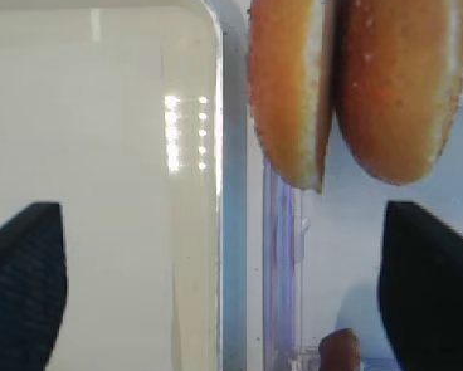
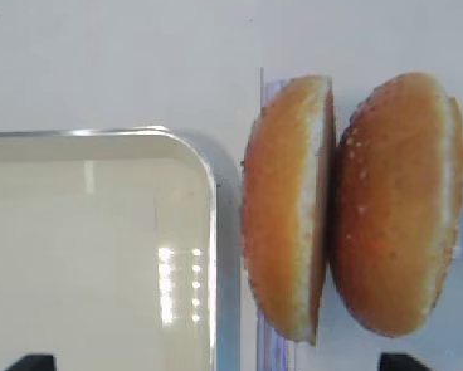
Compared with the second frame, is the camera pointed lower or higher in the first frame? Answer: Lower.
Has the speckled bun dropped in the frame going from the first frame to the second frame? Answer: Yes.
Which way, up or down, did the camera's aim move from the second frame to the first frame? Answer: Down.
